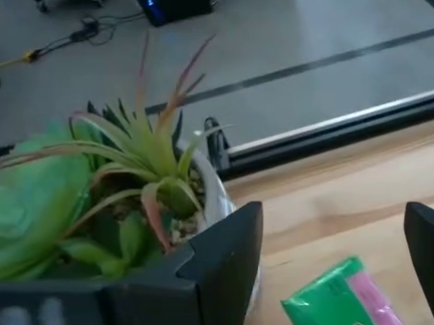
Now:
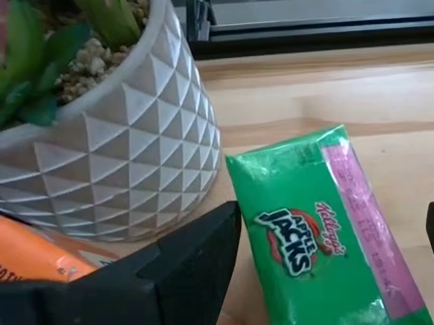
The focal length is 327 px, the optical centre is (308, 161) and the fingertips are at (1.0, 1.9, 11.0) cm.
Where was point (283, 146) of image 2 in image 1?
[319, 282]
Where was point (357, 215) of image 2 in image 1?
out of view
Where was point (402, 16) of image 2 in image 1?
[383, 109]
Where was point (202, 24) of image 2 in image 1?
[221, 153]
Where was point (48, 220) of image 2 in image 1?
out of view
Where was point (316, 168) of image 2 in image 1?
[346, 296]
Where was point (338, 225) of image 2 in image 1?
out of view
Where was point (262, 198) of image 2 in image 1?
out of view
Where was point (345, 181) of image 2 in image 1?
[368, 301]
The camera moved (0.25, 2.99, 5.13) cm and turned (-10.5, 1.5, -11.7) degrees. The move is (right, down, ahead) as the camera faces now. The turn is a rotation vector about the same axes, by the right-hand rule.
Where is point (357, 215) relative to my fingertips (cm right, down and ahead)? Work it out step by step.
Same point in image 1: out of view, so can't triangulate
Depth ≈ 9.9 cm
Right of the camera = (x − centre x) × depth / focal length = (357 − 308) × 9.9 / 327 = 1.5 cm
Down from the camera = (y − centre y) × depth / focal length = (215 − 161) × 9.9 / 327 = 1.6 cm
From the fingertips = (right, down, depth) − fingertips = (1.5, 1.6, 9.9) − (1.0, 1.9, 11.0) = (0.5, -0.3, -1.1) cm
Is that point where the fingertips would close? yes
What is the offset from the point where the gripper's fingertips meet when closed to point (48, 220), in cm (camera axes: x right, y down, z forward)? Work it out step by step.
Same point in image 1: out of view, so can't triangulate
Depth ≈ 15.4 cm
Right of the camera ≈ -12.4 cm
Down from the camera ≈ 2.8 cm
From the fingertips = (right, down, depth) − fingertips = (-12.4, 2.8, 15.4) − (1.0, 1.9, 11.0) = (-13.4, 0.9, 4.4) cm
Is that point where the fingertips would close? no
